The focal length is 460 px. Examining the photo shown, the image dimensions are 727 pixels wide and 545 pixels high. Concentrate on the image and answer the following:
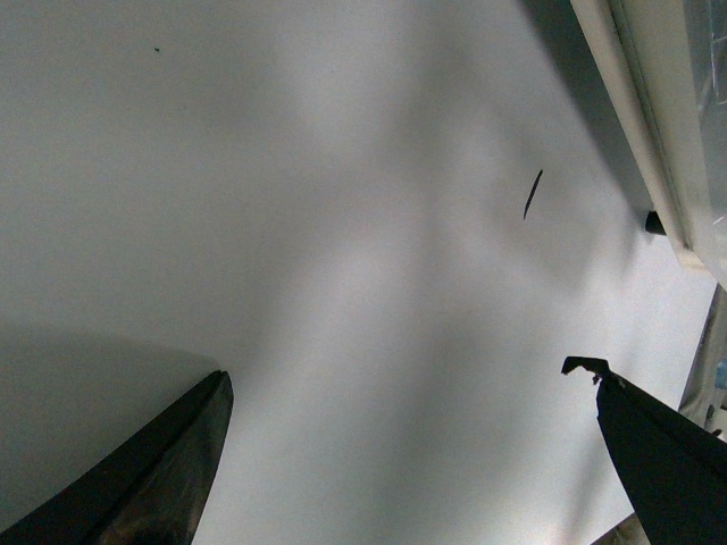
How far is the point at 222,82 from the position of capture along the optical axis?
0.088 metres

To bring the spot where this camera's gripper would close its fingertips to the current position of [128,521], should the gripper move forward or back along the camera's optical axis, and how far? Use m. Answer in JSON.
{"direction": "back", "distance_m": 0.037}

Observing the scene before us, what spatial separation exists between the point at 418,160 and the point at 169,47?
7.3 cm

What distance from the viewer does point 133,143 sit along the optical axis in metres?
0.080

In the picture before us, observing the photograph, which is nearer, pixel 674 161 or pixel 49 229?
pixel 49 229

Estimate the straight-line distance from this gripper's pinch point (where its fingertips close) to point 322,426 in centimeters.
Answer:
3.9

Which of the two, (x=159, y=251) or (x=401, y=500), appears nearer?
(x=159, y=251)

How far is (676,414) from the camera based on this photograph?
8.3 centimetres

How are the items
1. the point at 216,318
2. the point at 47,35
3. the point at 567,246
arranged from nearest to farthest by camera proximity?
1. the point at 47,35
2. the point at 216,318
3. the point at 567,246

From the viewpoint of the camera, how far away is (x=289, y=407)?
0.117 metres

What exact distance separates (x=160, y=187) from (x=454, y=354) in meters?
0.123

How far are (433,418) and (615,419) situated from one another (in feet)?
0.281

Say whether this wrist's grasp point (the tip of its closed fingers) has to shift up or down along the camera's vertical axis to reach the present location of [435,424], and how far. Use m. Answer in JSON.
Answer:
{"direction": "down", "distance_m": 0.034}

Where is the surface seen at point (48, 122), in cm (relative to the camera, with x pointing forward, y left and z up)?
(7.1, 5.0, 2.5)

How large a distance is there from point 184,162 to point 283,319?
4.3 cm

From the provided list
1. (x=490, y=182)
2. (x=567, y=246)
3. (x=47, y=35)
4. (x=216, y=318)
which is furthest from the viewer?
(x=567, y=246)

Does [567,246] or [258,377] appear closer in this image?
[258,377]

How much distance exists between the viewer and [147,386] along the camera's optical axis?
0.091 m

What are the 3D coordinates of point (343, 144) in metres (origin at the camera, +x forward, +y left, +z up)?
(0.112, 0.005, 0.033)

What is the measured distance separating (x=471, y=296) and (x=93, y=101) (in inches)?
5.32

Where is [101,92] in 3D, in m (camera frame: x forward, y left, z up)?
(0.075, 0.044, 0.031)

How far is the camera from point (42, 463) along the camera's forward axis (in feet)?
0.264

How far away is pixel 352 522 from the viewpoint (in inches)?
5.83

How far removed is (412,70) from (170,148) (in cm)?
7.1

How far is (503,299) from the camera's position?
0.633ft

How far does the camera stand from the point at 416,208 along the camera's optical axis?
13.7 centimetres

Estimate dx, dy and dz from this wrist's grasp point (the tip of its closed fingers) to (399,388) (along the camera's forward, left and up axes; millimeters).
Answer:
(49, -3, -15)
